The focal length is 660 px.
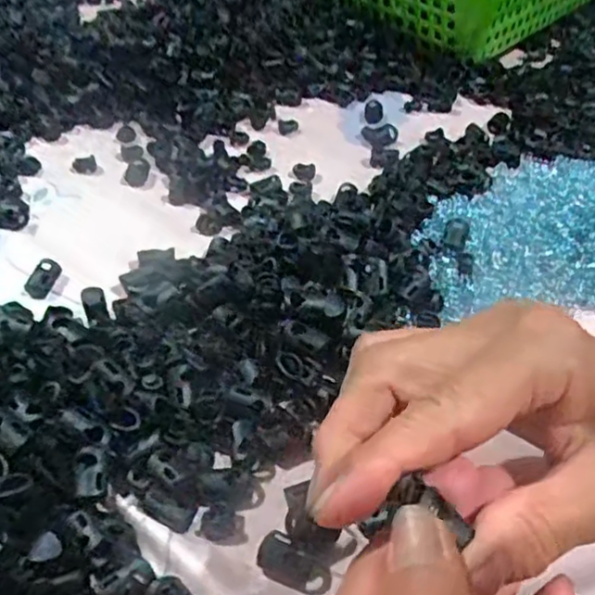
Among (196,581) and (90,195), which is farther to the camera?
(90,195)

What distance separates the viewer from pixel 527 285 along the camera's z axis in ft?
1.14

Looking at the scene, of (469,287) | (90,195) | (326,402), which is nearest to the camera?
(326,402)

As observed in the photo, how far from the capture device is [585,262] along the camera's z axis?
13.73 inches

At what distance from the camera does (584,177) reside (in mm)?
403

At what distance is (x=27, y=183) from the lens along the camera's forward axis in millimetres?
446

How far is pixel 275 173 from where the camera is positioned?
453 mm

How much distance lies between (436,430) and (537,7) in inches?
19.94

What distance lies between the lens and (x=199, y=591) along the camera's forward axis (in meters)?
0.23

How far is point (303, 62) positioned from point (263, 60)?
0.103 feet

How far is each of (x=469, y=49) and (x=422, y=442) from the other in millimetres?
450

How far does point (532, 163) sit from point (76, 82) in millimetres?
330

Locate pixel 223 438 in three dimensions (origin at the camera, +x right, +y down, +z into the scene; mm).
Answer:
(-31, 61, 288)

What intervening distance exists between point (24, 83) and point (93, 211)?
0.473 ft

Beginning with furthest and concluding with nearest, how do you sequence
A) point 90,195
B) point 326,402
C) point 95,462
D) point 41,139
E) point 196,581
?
1. point 41,139
2. point 90,195
3. point 326,402
4. point 95,462
5. point 196,581

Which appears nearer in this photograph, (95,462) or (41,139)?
(95,462)

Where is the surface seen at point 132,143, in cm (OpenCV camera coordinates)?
(-11.1, -10.5, 48.2)

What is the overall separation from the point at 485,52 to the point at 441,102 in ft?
0.26

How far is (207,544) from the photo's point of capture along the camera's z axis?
0.825ft

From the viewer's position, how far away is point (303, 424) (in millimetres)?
289

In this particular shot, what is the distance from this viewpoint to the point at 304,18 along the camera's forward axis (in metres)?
0.57

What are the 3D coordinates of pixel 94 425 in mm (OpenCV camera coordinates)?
(-79, 51, 271)

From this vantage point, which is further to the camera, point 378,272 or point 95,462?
point 378,272
